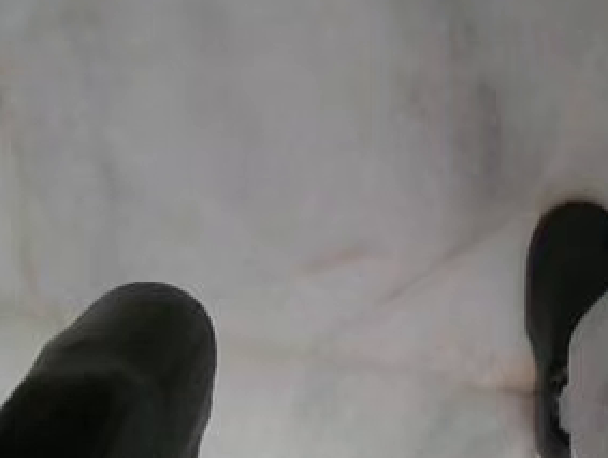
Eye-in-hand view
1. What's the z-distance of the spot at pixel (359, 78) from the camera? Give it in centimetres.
Roughly 59.3 centimetres.
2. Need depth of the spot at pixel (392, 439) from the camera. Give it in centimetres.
Roughly 60.3 centimetres.
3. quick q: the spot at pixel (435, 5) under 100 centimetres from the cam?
Yes.
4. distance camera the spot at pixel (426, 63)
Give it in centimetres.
Roughly 58.3 centimetres.
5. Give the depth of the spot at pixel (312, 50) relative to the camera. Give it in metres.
Roughly 0.598 metres.
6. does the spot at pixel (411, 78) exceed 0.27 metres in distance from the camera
Yes.
